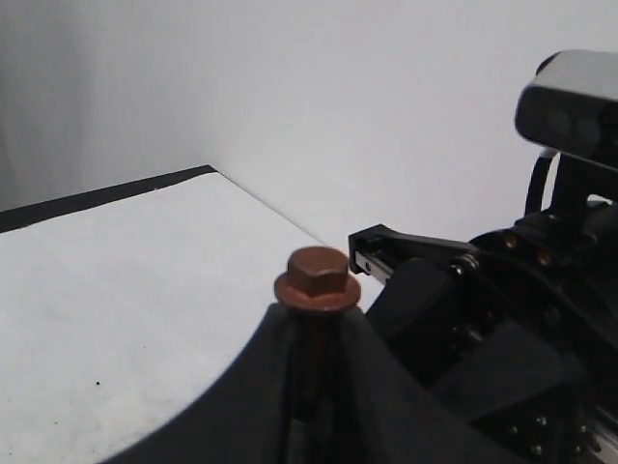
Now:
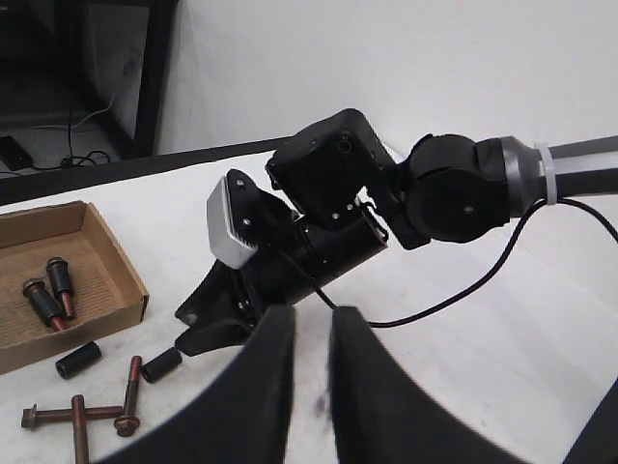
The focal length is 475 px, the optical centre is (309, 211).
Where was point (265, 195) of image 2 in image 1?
moved
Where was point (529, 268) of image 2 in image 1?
hidden
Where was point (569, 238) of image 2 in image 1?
hidden
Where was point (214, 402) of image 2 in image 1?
on the gripper
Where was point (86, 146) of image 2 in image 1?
out of view
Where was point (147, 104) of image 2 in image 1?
out of view
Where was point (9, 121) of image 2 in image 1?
out of view
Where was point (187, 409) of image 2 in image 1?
on the gripper
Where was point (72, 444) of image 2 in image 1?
out of view
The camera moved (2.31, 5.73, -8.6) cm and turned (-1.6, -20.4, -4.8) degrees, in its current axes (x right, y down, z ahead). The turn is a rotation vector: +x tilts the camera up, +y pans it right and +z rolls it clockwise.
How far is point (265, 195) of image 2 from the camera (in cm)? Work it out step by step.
In image 1: it moved, so can't triangulate
Depth by eye: about 34.2 cm
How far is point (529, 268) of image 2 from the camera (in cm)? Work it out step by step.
In image 1: hidden, so can't triangulate
Depth by eye: about 76.8 cm
